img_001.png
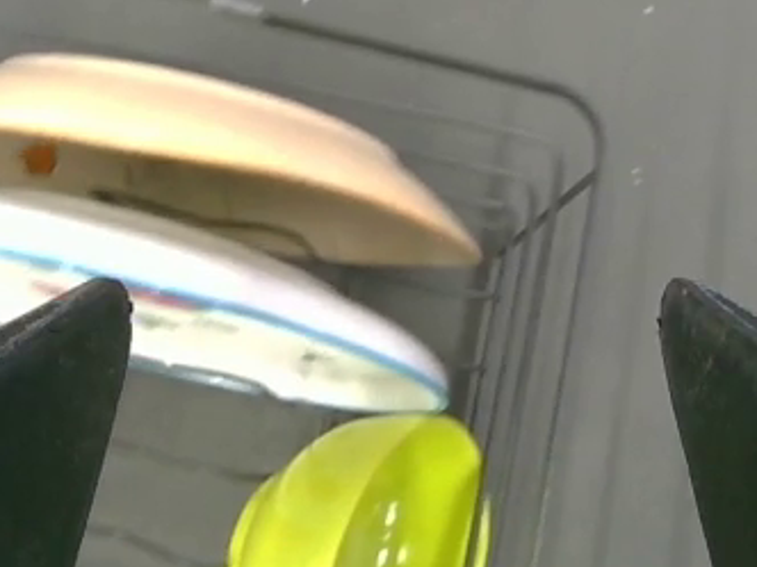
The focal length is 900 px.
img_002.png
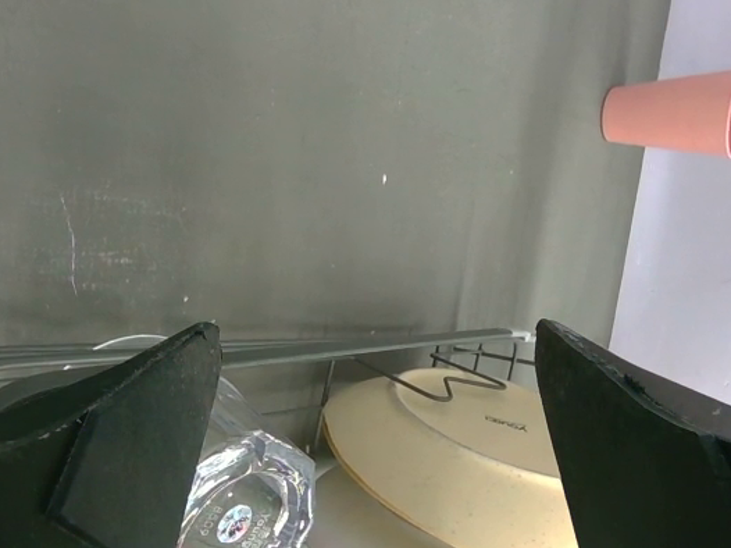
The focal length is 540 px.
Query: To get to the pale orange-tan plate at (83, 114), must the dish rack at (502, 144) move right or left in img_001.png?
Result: Left.
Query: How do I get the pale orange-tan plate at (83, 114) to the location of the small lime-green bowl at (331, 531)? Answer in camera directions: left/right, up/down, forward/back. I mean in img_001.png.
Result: Right: 0.053 metres, down: 0.120 metres, forward: 0.056 metres.
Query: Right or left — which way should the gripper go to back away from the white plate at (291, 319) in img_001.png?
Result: Right.
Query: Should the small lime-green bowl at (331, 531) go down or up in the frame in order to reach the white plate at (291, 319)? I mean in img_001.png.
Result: Up.
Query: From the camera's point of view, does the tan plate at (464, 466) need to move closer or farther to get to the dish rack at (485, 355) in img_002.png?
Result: Farther.
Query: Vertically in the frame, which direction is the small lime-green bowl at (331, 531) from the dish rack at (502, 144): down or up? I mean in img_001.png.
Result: Down.
